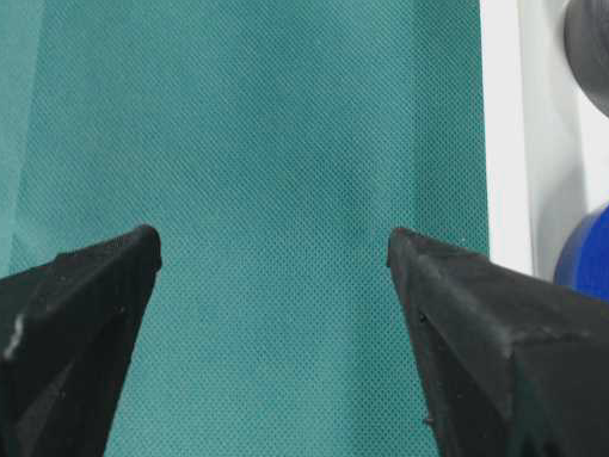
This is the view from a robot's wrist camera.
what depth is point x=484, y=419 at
0.121 meters.

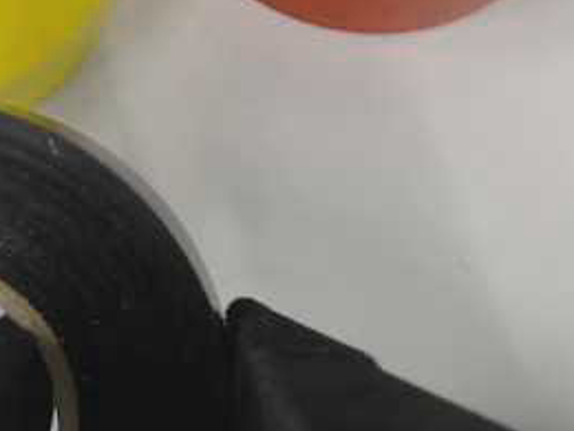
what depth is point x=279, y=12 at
0.240 meters.

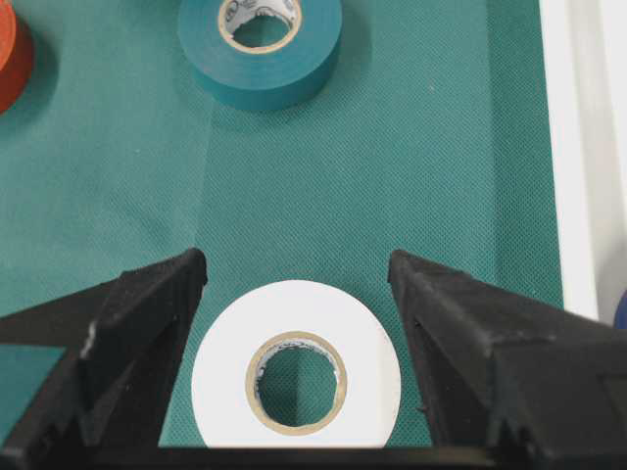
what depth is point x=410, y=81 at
0.285 meters.

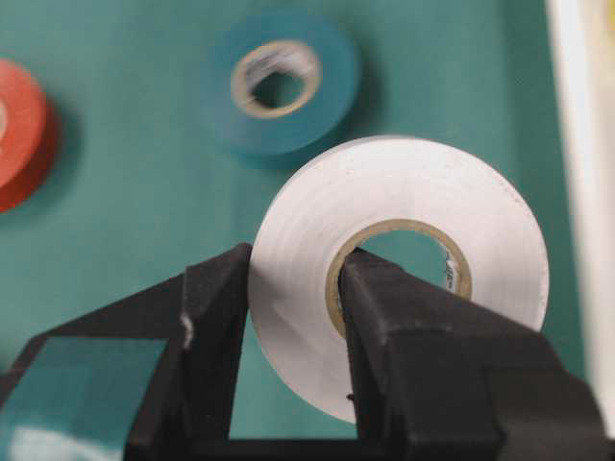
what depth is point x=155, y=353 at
0.084 meters.

